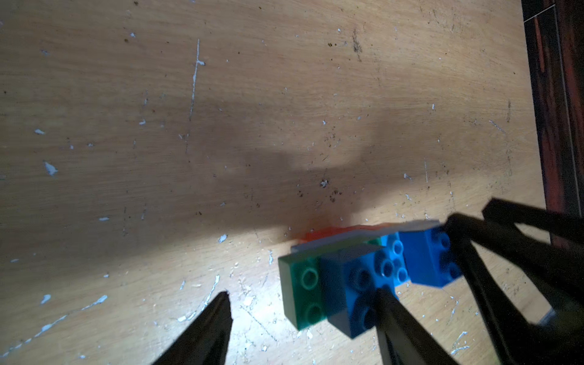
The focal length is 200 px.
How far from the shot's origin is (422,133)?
0.892 feet

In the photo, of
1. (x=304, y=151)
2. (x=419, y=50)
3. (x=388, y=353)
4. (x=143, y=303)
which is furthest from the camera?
(x=419, y=50)

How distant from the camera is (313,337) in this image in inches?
7.50

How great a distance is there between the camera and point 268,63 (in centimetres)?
18.1

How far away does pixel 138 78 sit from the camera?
0.140 metres

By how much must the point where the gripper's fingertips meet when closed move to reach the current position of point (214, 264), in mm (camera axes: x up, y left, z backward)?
(-7, 64, -61)

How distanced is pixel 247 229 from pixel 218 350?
0.089 m

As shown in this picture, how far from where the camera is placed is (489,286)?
10.7 cm

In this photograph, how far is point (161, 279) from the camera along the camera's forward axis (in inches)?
5.56

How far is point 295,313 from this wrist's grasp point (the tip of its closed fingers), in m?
0.006

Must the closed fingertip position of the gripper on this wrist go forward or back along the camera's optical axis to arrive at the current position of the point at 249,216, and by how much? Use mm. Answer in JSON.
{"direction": "forward", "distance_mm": 74}

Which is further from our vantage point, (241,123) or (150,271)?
(241,123)

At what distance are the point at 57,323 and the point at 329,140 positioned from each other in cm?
22.6

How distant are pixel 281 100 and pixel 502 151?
0.431m

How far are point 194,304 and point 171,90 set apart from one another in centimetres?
14.6

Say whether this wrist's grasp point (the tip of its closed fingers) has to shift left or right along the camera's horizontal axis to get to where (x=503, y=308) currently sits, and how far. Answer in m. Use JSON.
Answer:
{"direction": "right", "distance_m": 0.100}

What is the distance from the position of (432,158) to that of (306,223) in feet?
0.678

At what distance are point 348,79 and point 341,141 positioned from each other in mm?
65

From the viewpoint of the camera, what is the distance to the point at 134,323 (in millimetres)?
134

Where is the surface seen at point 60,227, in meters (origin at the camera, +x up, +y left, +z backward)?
(-0.024, 0.140, -0.121)

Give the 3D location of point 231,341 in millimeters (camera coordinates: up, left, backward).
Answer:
(-115, 52, -159)

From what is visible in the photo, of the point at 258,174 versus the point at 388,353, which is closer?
the point at 388,353

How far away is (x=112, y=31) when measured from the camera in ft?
0.442

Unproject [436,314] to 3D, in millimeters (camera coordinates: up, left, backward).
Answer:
(-160, -182, -268)

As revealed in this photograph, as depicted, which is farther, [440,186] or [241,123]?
[440,186]

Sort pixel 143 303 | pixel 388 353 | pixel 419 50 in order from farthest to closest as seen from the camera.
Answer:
pixel 419 50 > pixel 143 303 > pixel 388 353

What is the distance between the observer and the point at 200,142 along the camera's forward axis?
0.509 ft
